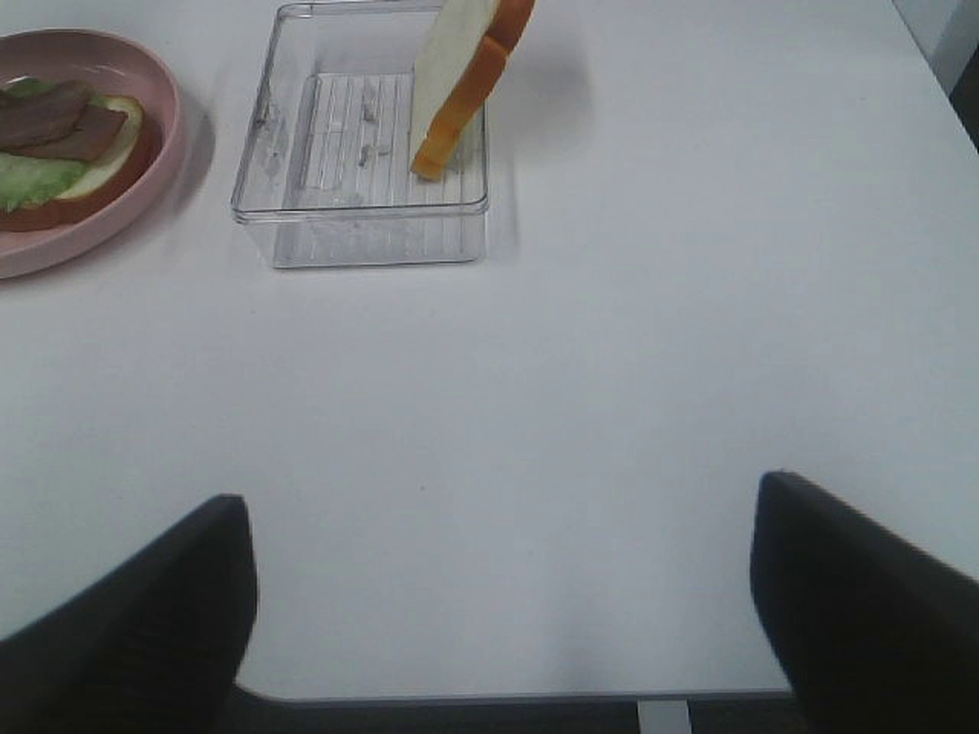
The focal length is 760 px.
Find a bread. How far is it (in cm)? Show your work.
Pixel: (117, 168)
Edges: (34, 230), (144, 115)
Size in pixels = √((144 − 34)² + (230 − 115)²) = 159 px
Physical size ≈ 9.4 cm
Distance from the camera = focal length × physical size ÷ size in pixels = 760 × 9.4 ÷ 159 = 44.9 cm
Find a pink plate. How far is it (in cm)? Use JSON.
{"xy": [120, 68], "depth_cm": 51.2}
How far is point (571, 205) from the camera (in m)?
0.454
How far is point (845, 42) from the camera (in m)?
0.534
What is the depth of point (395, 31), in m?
0.505
